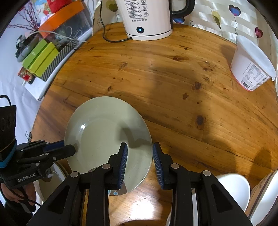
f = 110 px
Determine the distance from the spot at (137, 177) to the table at pixel (174, 78). Spell it out.
Seven inches.

Out of the spot at (175, 126) and the table at pixel (174, 78), which is closer in?
The spot at (175, 126).

Please tell me the depth of the spot at (199, 65) as seen from the camera. Spell it out.
Seven inches.

Which of these is closer to the viewer: the spot at (137, 177) or the spot at (183, 73)?
The spot at (137, 177).

In the actual world, the spot at (199, 65) is how far from the spot at (182, 116)? Spell it out.
Five inches.

What's the distance from my viewpoint to the spot at (182, 116)? Spell it out.
Six inches.

